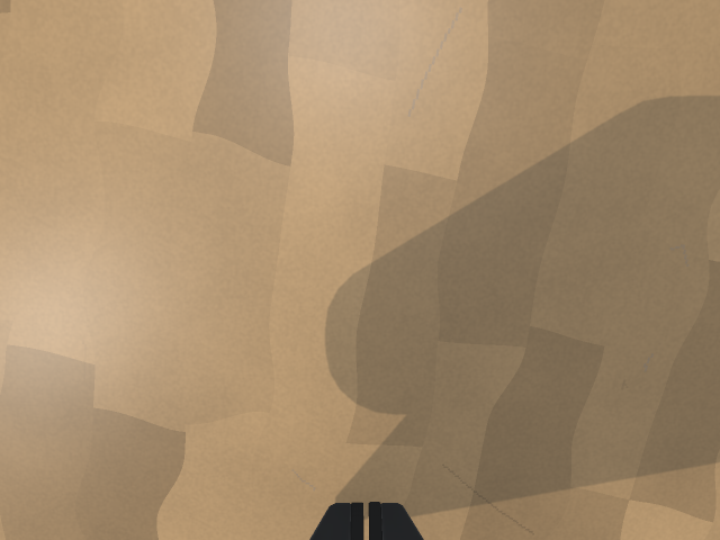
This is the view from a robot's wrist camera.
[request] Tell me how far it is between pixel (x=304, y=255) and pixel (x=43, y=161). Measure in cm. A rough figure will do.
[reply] ~5 centimetres
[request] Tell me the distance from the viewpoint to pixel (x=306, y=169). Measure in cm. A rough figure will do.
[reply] ~10 centimetres
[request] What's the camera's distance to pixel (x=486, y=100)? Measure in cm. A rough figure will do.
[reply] ~10 centimetres
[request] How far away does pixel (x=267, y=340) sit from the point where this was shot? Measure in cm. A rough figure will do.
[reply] ~11 centimetres
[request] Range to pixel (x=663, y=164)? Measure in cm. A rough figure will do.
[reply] ~10 centimetres
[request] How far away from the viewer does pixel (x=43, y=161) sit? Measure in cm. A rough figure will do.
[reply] ~10 centimetres
